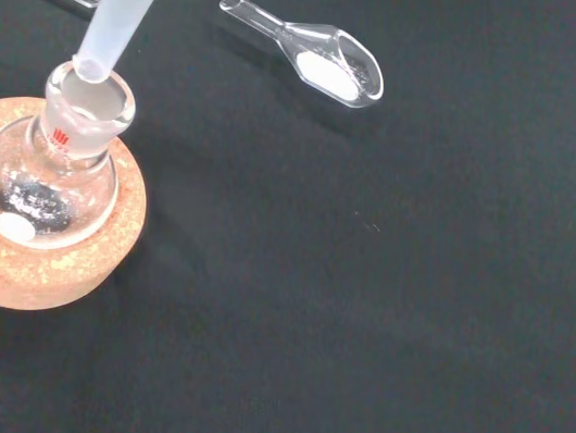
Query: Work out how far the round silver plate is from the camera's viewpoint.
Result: I can't answer that: there isn't a round silver plate in the photo.
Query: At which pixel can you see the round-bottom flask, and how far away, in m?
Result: column 49, row 178, 0.227 metres
